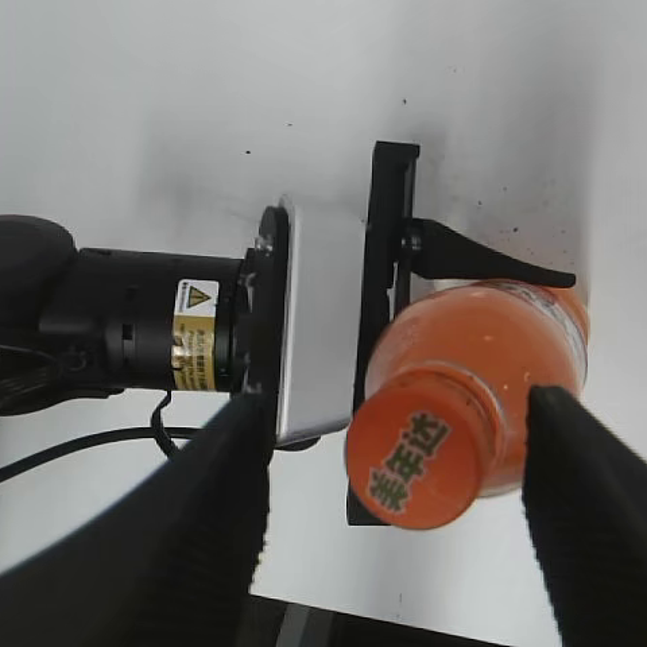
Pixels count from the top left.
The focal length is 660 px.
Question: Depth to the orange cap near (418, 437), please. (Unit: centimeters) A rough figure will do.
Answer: 13 cm.

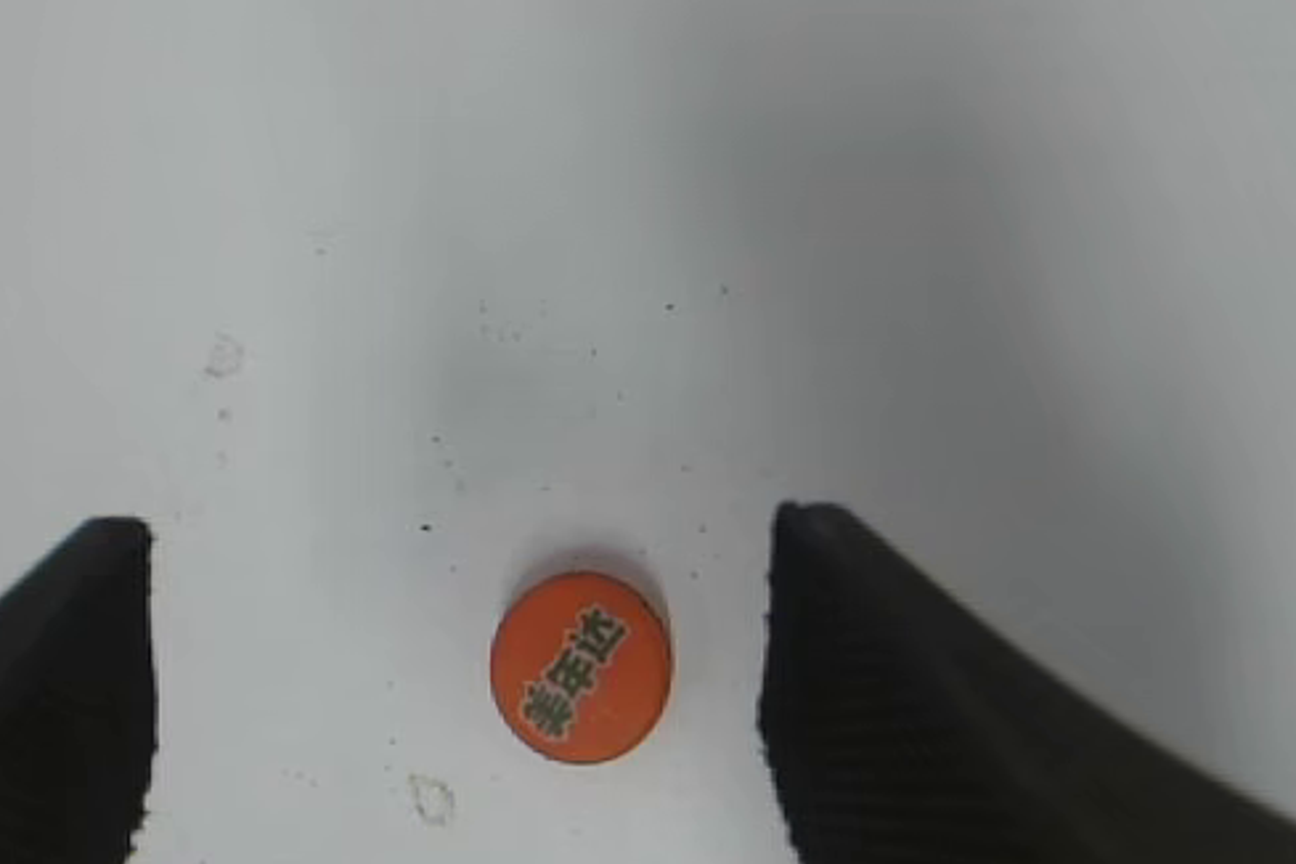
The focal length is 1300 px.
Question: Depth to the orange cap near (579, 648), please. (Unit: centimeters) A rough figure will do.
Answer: 20 cm.

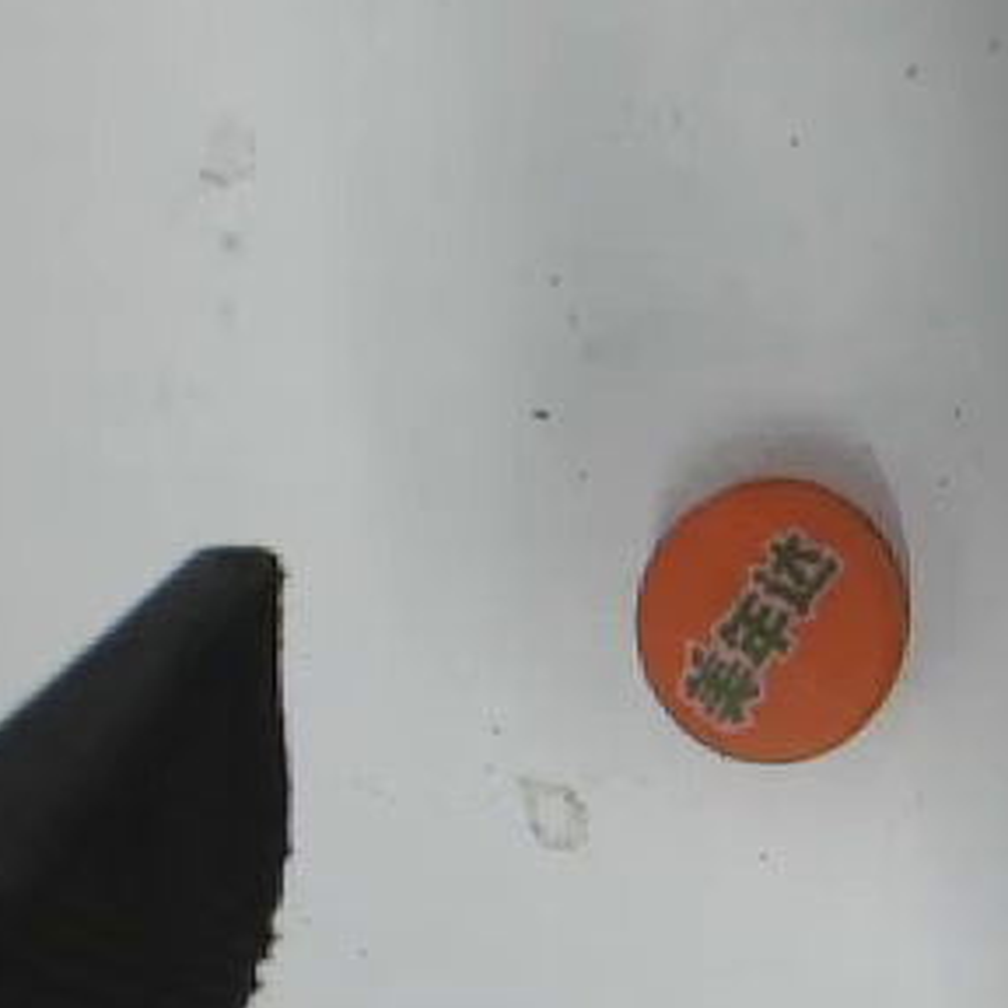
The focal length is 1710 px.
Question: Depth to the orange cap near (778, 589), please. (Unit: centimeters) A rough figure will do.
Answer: 17 cm.

